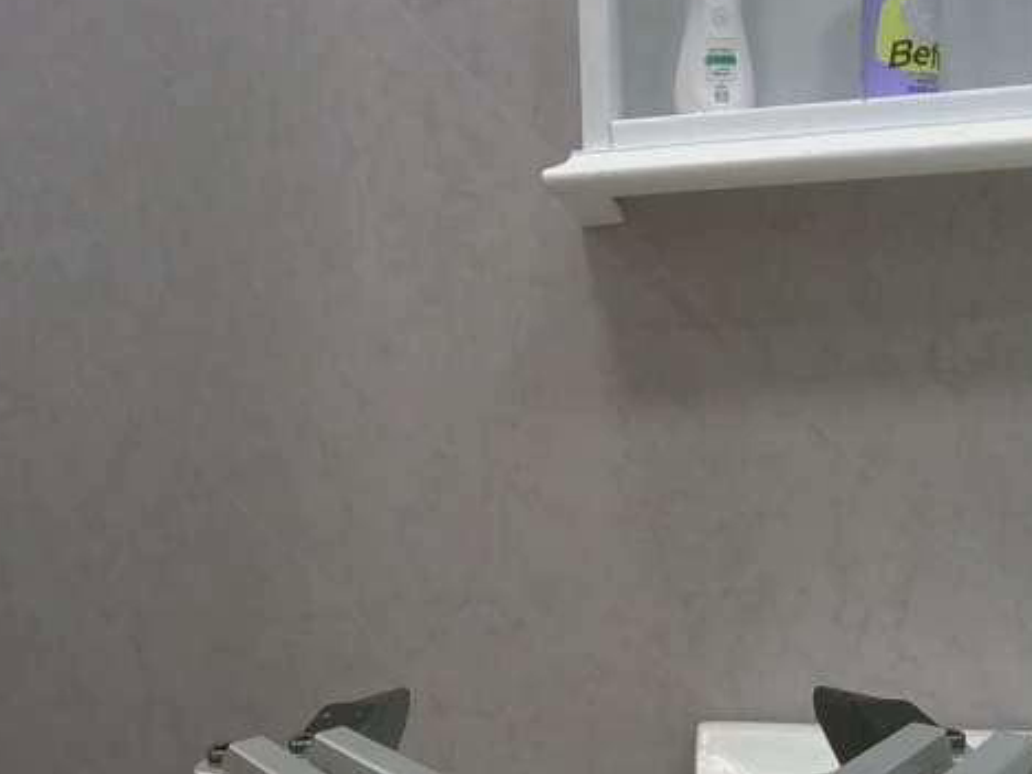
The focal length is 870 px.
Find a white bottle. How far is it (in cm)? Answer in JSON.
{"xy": [713, 62], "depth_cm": 51.8}
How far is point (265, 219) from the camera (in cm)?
65.8
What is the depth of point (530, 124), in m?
0.61
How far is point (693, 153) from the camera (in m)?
0.48
